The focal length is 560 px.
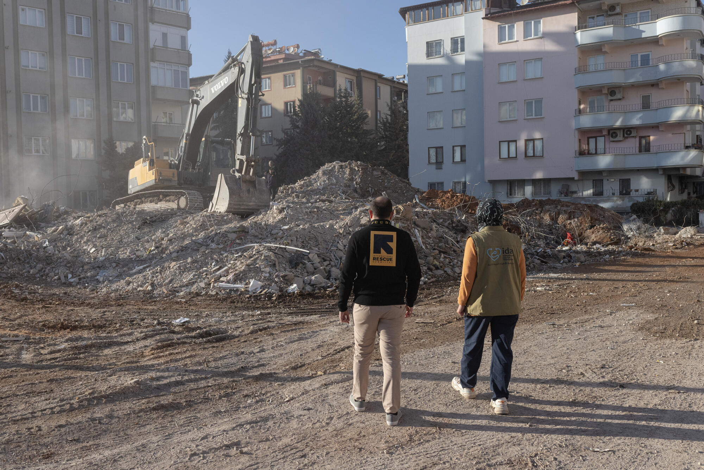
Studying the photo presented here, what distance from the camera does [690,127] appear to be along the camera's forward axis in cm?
3362

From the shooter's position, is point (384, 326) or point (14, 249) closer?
point (384, 326)

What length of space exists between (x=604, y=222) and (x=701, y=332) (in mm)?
16010

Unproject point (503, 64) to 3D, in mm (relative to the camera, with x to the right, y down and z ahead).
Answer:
(10150, -11400, 37219)

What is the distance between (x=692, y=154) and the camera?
32.1m

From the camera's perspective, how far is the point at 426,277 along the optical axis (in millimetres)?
12664

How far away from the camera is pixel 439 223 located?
631 inches

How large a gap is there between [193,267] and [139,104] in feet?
103

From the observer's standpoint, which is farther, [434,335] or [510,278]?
[434,335]

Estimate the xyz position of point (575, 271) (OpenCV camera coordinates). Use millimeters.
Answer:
(5593, 921, 13914)

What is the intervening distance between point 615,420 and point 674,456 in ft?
2.11

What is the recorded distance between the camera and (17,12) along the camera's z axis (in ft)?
116

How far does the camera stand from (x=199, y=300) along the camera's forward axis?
35.1ft

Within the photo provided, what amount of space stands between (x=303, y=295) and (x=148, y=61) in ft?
114

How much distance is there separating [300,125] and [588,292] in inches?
1351

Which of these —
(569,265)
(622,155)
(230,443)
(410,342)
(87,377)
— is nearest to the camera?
(230,443)

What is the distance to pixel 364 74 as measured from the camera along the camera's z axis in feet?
170

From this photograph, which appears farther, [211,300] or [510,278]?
[211,300]

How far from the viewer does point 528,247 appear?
54.2ft

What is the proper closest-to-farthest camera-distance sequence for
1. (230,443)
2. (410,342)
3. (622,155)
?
1. (230,443)
2. (410,342)
3. (622,155)

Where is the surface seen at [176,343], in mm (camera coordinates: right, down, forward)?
(-2233, 1380, 7086)

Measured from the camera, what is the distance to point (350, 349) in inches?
267

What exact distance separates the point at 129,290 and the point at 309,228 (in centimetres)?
424
